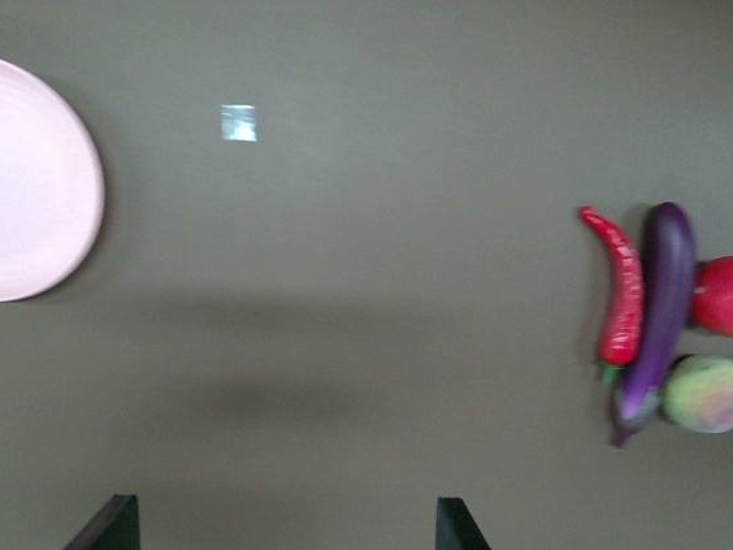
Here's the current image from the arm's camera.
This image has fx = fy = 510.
Q1. how far in front of the tool tip is the plate at pixel column 3, row 176, along the approach
Tell me briefly.
A1. 28.0 centimeters.

Q2. What lateral offset separates the plate at pixel column 3, row 176 from the gripper's fingertips? Reply in plain English.
A2. Roughly 26.4 centimeters to the left for the plate at pixel column 3, row 176.

